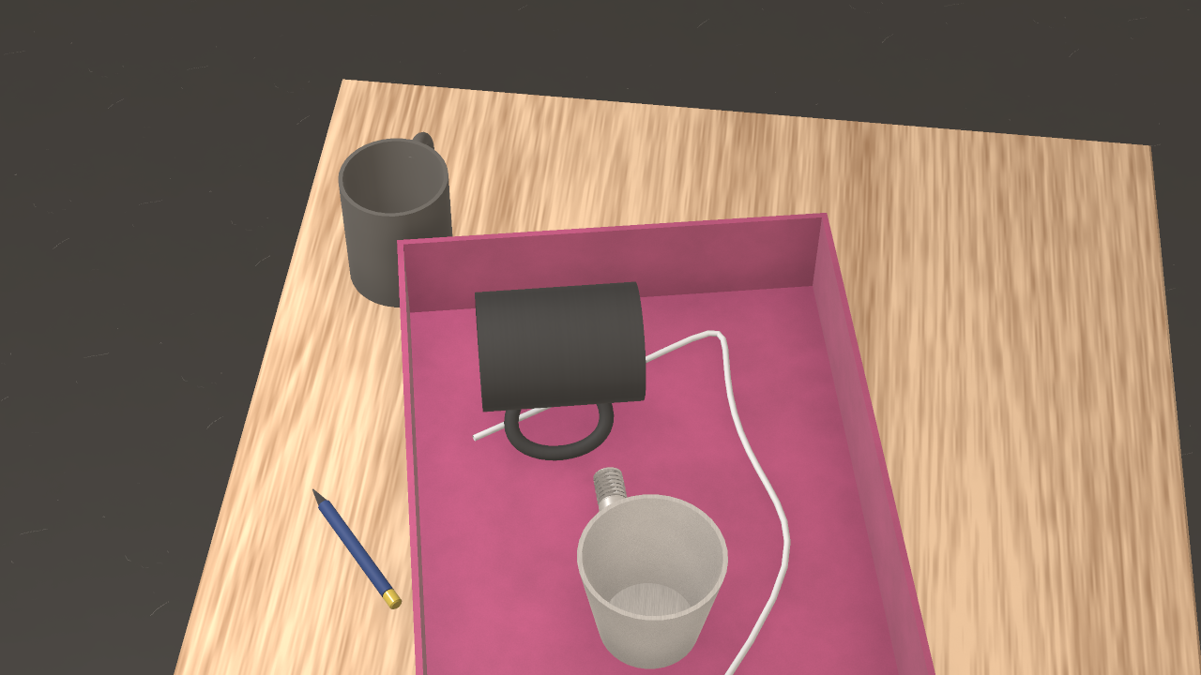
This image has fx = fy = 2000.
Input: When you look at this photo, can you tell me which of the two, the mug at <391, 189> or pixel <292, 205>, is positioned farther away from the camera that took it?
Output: pixel <292, 205>
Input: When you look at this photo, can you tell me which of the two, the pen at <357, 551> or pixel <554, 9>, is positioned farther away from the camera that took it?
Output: pixel <554, 9>
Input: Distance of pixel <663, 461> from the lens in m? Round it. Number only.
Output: 1.3
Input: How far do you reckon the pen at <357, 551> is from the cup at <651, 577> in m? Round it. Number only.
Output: 0.2
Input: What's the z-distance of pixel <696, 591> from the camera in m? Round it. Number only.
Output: 1.3
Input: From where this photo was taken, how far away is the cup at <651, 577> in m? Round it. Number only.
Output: 1.3
